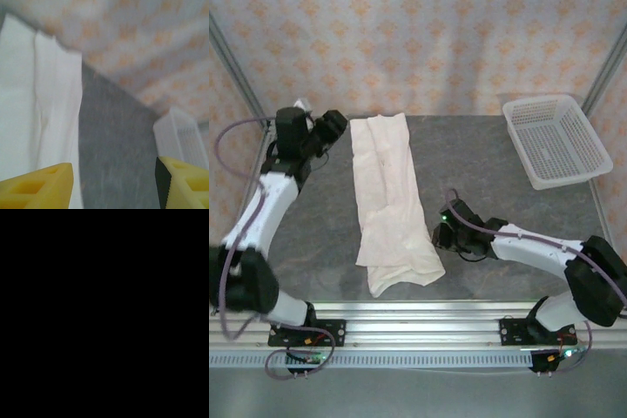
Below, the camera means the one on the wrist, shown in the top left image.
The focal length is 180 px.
The t-shirt @ 28,118 — depth? Tell me briefly.
Answer:
Somewhere near 35.2 cm.
Where does the t-shirt @ 28,118 sit laterally compared with the fingertips? Answer in a sentence.
Answer:
It comes to 17.0 cm left.
